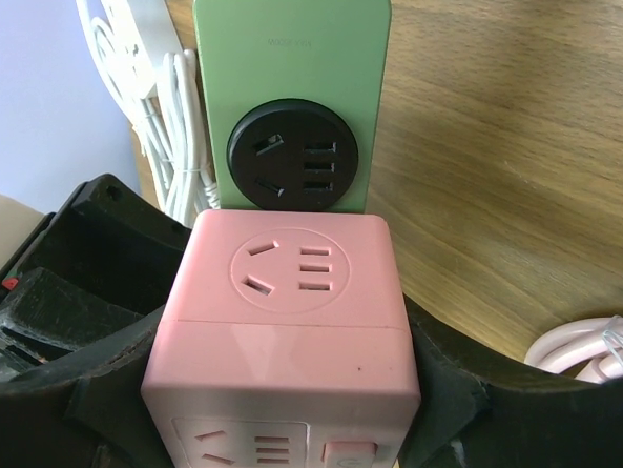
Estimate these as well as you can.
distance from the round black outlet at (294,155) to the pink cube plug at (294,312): 43 mm.
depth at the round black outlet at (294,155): 113 mm.
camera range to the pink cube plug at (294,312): 97 mm.
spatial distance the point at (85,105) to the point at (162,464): 519 mm.
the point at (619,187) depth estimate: 138 mm.
